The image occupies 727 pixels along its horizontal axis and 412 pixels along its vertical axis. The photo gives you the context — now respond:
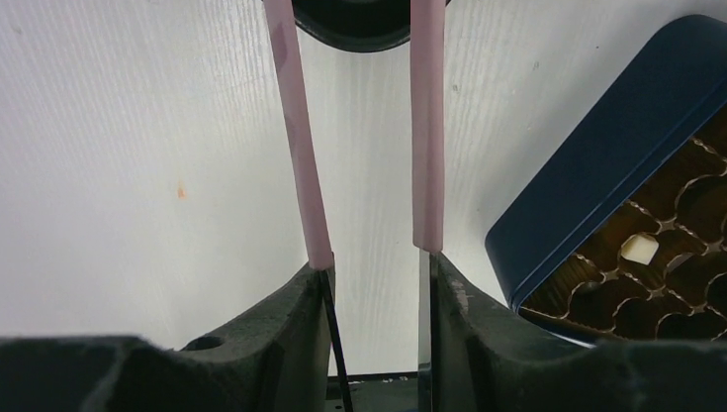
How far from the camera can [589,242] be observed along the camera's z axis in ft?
0.81

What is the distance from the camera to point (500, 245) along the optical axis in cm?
26.8

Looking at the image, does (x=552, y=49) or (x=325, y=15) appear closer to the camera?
(x=325, y=15)

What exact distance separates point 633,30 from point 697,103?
0.06m

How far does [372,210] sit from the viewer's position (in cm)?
27.0

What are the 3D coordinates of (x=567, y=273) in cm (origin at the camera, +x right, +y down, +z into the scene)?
(12.8, 4.3, 26.2)

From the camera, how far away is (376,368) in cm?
38.1

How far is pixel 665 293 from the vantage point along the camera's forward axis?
269 mm

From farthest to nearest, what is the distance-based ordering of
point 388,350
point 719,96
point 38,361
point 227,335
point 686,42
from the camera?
point 388,350 → point 686,42 → point 719,96 → point 227,335 → point 38,361

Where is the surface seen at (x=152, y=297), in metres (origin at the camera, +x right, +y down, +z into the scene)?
(-0.148, 0.064, 0.308)

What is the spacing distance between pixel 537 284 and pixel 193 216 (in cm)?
20.6

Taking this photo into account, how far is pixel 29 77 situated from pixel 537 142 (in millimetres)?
264

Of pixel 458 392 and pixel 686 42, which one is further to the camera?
pixel 686 42

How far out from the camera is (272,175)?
0.820 ft

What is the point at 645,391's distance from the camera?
31 mm

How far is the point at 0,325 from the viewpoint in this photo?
31.8 centimetres

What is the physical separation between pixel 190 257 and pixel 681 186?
29.5 centimetres

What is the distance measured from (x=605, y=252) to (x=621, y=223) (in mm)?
20

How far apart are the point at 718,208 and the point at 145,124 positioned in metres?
0.32

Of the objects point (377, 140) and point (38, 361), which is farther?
point (377, 140)

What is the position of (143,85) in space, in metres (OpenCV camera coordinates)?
(-0.108, -0.059, 0.214)

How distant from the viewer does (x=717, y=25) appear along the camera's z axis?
187mm

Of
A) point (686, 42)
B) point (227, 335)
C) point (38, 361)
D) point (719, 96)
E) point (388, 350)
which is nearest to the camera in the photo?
point (38, 361)
